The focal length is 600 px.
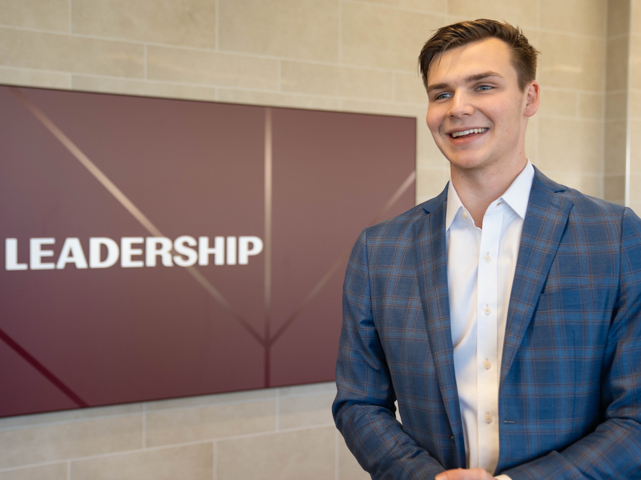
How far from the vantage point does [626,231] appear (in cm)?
113

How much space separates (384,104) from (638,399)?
78.9 inches

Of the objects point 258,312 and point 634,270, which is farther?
point 258,312

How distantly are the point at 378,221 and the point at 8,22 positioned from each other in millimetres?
1679

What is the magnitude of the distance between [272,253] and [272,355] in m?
0.44

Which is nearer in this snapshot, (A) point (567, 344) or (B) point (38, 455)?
(A) point (567, 344)

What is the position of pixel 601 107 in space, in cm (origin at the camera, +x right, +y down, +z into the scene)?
(157, -74, 334)

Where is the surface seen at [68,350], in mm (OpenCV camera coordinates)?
(-952, 416, 2282)

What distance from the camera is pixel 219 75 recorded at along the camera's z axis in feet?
8.26

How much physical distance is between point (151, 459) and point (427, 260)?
174cm

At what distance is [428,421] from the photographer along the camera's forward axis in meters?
1.19

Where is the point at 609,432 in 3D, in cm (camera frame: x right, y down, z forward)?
(50, 34, 105)

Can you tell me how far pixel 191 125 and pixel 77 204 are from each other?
1.77ft

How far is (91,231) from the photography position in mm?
2304

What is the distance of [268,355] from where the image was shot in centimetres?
259

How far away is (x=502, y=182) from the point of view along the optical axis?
124 cm

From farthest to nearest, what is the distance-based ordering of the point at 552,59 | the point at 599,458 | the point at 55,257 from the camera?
1. the point at 552,59
2. the point at 55,257
3. the point at 599,458

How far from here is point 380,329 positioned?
50.1 inches

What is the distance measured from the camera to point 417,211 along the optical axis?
54.7 inches

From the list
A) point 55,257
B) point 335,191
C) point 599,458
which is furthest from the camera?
point 335,191

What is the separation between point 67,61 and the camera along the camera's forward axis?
2298mm

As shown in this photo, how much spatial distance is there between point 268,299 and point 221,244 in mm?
314

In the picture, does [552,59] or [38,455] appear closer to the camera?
[38,455]
